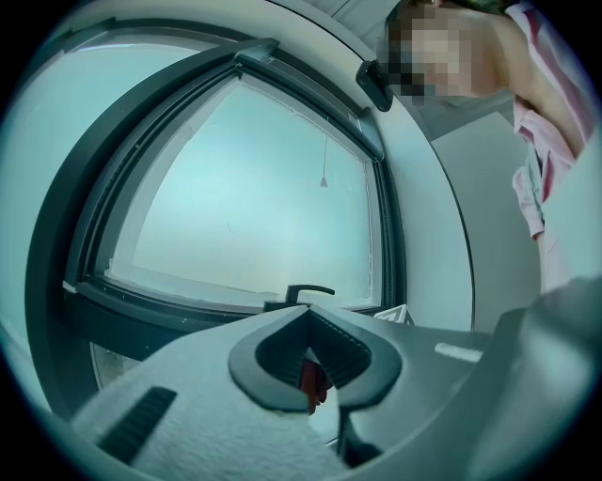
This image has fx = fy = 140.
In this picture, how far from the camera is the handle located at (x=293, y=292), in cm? 30.4 centimetres
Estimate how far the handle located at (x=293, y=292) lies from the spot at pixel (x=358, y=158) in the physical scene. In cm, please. 75.6 centimetres
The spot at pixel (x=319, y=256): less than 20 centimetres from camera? nope
